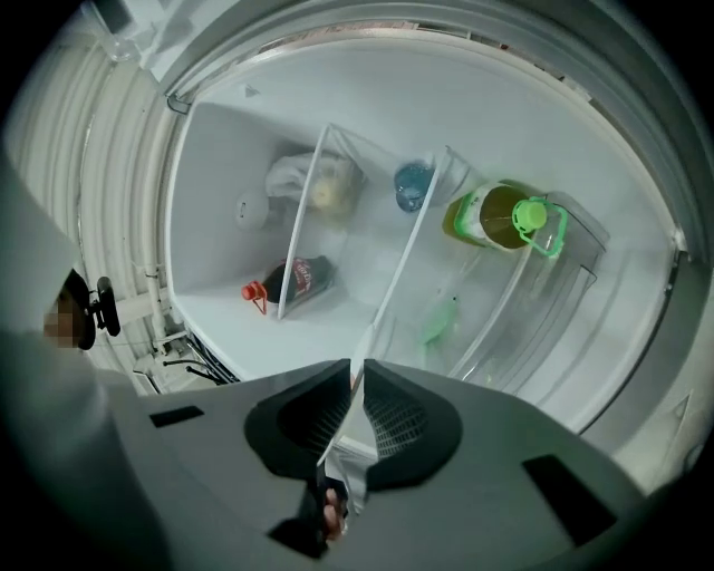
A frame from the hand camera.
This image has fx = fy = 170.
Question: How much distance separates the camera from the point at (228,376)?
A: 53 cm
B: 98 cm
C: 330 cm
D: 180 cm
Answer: A

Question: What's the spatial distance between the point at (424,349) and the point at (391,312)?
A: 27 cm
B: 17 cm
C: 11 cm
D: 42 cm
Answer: B

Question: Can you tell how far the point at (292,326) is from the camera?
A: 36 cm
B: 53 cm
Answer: A

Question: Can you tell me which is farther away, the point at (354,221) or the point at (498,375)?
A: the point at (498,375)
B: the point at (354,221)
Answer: B

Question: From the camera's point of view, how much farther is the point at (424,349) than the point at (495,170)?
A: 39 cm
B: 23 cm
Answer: B

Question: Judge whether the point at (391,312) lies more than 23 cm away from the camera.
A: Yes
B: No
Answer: A

